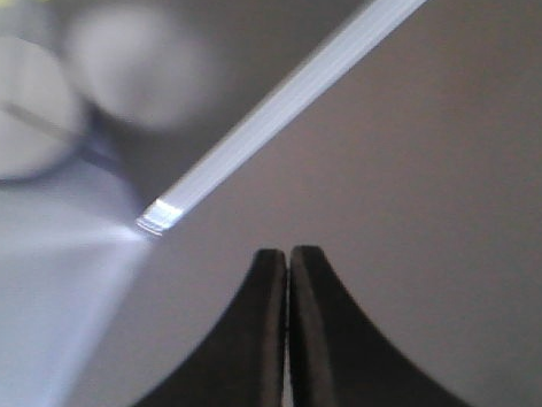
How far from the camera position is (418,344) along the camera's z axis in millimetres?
318

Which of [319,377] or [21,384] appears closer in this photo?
[319,377]

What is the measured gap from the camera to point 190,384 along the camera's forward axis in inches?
2.86

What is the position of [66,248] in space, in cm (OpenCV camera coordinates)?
(-36.5, 8.0, 103.7)

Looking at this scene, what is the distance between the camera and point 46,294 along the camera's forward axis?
99.6 cm

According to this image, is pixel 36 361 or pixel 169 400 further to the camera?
pixel 36 361

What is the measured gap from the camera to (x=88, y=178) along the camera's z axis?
1079mm

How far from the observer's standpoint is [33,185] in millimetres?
1020

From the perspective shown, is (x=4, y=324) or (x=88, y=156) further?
(x=88, y=156)

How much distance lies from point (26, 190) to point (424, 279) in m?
0.859

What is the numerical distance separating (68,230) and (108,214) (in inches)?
2.91

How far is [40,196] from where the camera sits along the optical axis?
3.382 feet

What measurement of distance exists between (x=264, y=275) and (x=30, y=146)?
1038 mm

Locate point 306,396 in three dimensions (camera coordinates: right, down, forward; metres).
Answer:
(0.006, 0.031, 0.094)

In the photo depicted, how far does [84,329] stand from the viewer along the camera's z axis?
996 mm

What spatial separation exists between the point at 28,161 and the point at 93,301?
27.4cm

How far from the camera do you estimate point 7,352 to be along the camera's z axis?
946 millimetres

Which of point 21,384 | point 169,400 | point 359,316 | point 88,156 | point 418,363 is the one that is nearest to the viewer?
point 169,400

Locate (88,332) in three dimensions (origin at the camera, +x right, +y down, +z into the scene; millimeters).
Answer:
(-309, 218, 1002)

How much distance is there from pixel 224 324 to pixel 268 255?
3.1 cm

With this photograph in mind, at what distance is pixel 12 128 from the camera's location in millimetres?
1046

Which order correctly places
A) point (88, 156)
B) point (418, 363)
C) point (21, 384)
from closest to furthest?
point (418, 363) < point (21, 384) < point (88, 156)

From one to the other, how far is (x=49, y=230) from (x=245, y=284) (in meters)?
1.014
